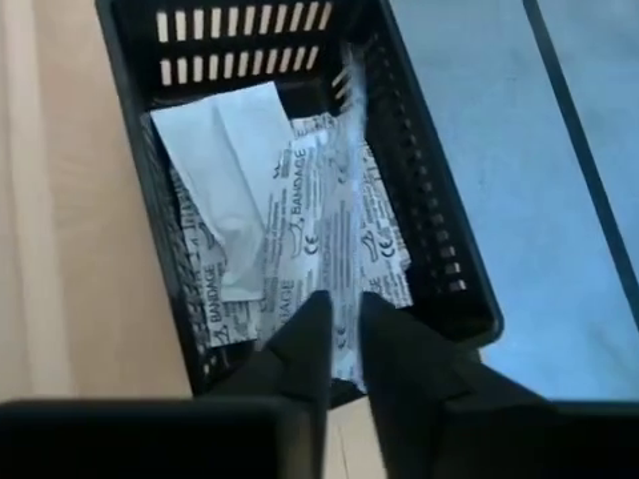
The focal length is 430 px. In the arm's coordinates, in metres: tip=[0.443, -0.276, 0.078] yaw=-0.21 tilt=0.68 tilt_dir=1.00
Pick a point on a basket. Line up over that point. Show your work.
Basket: at (196, 48)
Where the gripper would land: (277, 330)
Gap right in the image: about -0.043 m
Gap up in the image: about 0.107 m
Image right, in the arm's axes = (cos(yaw), sin(yaw)) = (cos(-0.21), sin(-0.21)) = (0.978, -0.208)
Image up, in the arm's axes = (-sin(yaw), cos(yaw)) = (0.208, 0.978)
Move = gap right * image right + gap up * image up = -0.043 * (0.978, -0.208) + 0.107 * (0.208, 0.978) = (-0.020, 0.114) m
New position = tip + move = (0.443, -0.276) + (-0.020, 0.114) = (0.423, -0.162) m
Distance to move = sqrt((-0.020)^2 + 0.114^2) = 0.116 m
Lined up already (within 0.02 m)? 0.116 >= 0.02, so no
